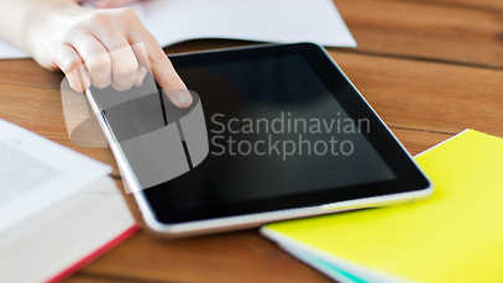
Input: Estimate the distance that separates the open book at (182,11) and the tablet pc at (271,145). Reply in plain English.
Output: The distance from the open book at (182,11) to the tablet pc at (271,145) is 0.203 m.
Input: What is the depth value of the open book at (182,11)? Reply in plain English.
Output: The depth of the open book at (182,11) is 0.698 m.
Input: Report the depth value at the tablet pc. Reply in plain English.
Output: Relative to the camera, the tablet pc sits at a depth of 0.545 m.
